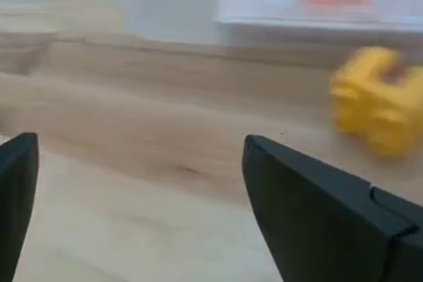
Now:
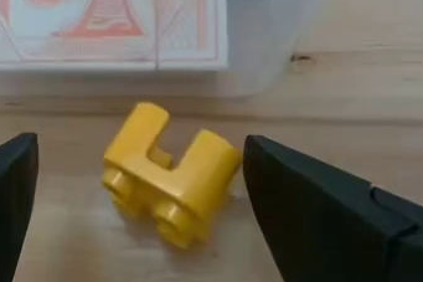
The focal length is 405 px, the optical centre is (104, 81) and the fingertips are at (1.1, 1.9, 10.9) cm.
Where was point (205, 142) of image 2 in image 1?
out of view
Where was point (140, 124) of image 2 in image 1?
[371, 60]
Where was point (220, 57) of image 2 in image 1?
out of view
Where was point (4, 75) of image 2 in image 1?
[250, 28]
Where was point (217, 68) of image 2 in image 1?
out of view
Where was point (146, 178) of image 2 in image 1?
[378, 93]
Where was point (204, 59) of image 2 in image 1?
out of view
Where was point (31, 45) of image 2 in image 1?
[277, 8]
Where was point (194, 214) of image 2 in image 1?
[415, 123]
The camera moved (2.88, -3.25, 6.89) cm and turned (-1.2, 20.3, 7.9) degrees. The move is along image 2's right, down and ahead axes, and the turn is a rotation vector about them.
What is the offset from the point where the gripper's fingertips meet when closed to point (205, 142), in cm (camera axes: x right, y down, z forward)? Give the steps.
Match in image 1: out of view, so can't triangulate
Depth ≈ 10.1 cm
Right of the camera = (x − centre x) × depth ÷ focal length = (205 − 104) × 10.1 ÷ 405 = 2.5 cm
Down from the camera = (y − centre y) × depth ÷ focal length = (142 − 81) × 10.1 ÷ 405 = 1.5 cm
From the fingertips = (right, down, depth) − fingertips = (2.5, 1.5, 10.1) − (1.1, 1.9, 10.9) = (1.4, -0.4, -0.8) cm
If I closed now, would that point be between the fingertips? yes
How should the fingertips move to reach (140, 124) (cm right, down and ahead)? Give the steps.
Match in image 1: (371, 60)
Lens distortion: small
Corrected for the turn = (371, 60) rotated by (1.2, -20.3, -7.9) degrees = (194, 33)
Disparity in y = 33 − 124 = -91 px
Pixels from centre = 33 − 81 = -48 px
Depth = (focal length × move down − pixels from centre × move ahead) ÷ disparity = (405 × (-3.25) − (-48) × 6.89) ÷ (-91) = (-1316.25 − (-330.72)) ÷ (-91) = -985.53 ÷ (-91) = 10.8 cm
Right of the camera = (x − centre x) × depth ÷ focal length = (140 − 104) × 10.8 ÷ 405 = 1.0 cm
Down from the camera = (y − centre y) × depth ÷ focal length = (124 − 81) × 10.8 ÷ 405 = 1.1 cm
From the fingertips = (right, down, depth) − fingertips = (1.0, 1.1, 10.8) − (1.1, 1.9, 10.9) = (-0.1, -0.8, -0.1) cm
If I closed now, would that point be between the fingertips? yes
